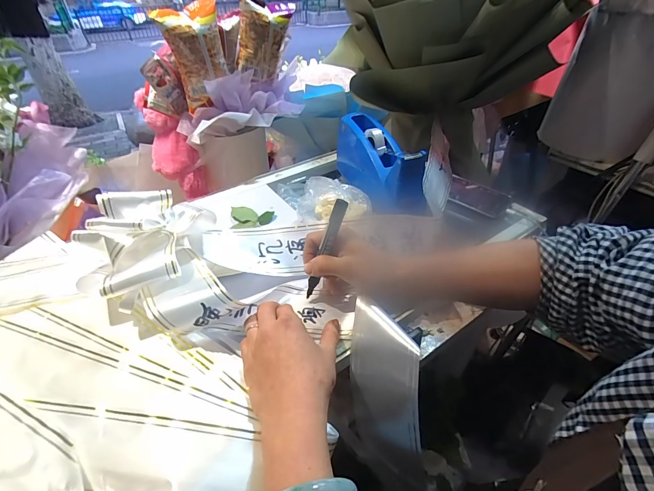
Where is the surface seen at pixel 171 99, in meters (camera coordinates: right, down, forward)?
(-0.379, -0.355, 0.766)

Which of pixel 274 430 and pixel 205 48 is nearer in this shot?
pixel 274 430

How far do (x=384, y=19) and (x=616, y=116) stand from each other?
512mm

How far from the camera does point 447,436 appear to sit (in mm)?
626

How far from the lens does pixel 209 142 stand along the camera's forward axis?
863 millimetres

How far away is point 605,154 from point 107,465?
0.960 meters

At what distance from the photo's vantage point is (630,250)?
271mm

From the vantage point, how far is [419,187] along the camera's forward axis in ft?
1.483

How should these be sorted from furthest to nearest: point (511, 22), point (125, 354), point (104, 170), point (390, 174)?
point (104, 170), point (511, 22), point (390, 174), point (125, 354)

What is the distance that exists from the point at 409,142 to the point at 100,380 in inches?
29.41

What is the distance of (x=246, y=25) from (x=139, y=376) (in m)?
0.809

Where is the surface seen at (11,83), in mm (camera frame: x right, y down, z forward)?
(-477, -244, 475)

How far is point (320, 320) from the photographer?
0.358 metres

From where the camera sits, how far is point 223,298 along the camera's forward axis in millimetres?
300

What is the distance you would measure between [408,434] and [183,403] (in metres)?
0.229

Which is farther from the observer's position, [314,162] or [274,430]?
[314,162]

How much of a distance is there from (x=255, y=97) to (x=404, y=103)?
39.2cm

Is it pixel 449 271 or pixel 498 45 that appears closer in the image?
pixel 449 271

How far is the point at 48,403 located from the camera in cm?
27.8

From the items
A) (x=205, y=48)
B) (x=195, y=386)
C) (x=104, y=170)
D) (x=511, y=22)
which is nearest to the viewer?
(x=195, y=386)

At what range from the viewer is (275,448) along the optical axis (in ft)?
0.721

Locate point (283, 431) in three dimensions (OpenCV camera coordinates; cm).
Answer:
(-3.1, 13.3, 22.4)

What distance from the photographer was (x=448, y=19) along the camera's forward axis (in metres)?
0.544
